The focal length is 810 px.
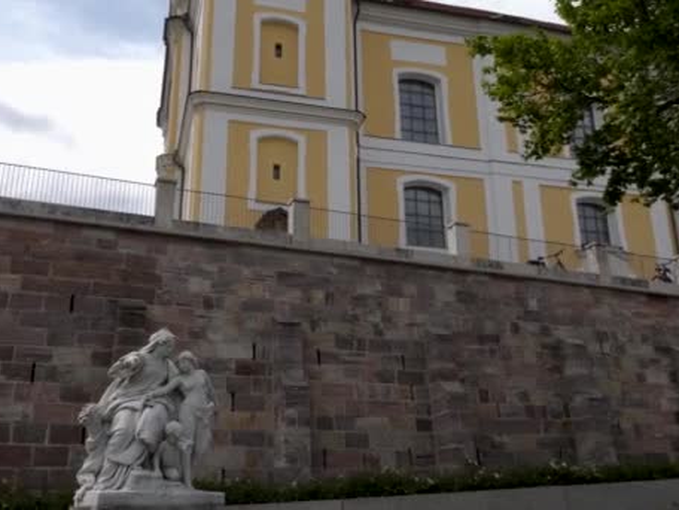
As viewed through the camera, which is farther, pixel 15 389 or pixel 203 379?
pixel 15 389

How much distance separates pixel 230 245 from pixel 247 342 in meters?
2.06

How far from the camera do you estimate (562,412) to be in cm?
1744

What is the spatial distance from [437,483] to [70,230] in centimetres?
811

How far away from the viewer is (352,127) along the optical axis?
24044 mm

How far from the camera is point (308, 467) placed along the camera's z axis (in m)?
14.3

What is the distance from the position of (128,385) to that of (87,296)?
6.59 metres

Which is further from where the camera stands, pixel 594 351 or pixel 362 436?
pixel 594 351

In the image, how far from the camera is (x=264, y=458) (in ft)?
47.6

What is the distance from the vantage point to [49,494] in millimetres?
12279

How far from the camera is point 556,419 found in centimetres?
1734

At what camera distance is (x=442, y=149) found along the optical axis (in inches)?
1023

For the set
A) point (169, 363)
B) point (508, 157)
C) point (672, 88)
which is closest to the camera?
point (169, 363)

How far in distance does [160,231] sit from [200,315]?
1.84 metres

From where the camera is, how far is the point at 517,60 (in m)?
13.8

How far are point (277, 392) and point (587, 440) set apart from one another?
22.0ft

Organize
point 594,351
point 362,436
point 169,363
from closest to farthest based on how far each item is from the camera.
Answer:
point 169,363 → point 362,436 → point 594,351

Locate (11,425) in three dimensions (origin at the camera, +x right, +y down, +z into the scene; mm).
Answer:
(-5349, 2779, 13317)

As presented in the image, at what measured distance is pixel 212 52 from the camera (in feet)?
77.2

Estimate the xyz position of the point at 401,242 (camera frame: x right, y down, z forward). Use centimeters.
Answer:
(168, -34, 2200)

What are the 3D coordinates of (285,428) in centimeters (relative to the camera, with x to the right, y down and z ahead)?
(-97, 311, 1452)

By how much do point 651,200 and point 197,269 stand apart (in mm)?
8483

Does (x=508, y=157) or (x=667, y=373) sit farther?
(x=508, y=157)
